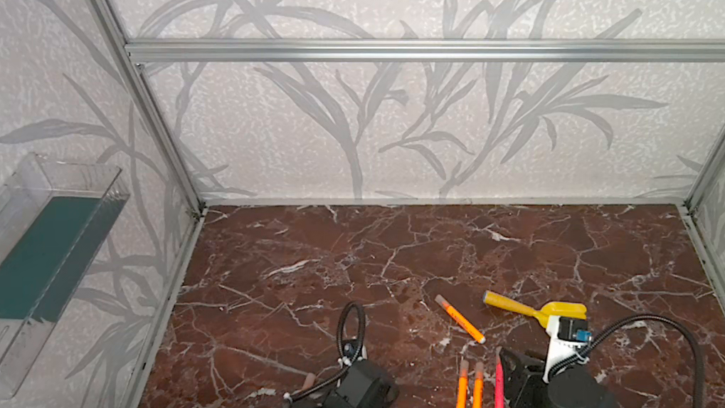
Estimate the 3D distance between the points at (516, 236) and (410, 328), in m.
0.334
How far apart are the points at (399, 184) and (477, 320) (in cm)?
39.8
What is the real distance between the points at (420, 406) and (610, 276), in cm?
49.4
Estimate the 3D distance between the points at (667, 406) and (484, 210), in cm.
55.6
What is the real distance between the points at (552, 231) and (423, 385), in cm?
47.7
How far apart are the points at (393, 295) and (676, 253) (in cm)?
62.7
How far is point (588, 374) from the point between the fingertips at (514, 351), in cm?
20.3
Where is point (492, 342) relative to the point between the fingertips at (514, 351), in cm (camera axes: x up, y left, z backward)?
-2.3, 0.6, -20.2
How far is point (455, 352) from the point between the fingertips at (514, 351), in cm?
20.7
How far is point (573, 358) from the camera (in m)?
0.674
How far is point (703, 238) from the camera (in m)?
1.236
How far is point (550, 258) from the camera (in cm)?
114.3
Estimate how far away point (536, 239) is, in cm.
117.0
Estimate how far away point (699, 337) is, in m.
1.013
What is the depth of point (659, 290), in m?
1.085
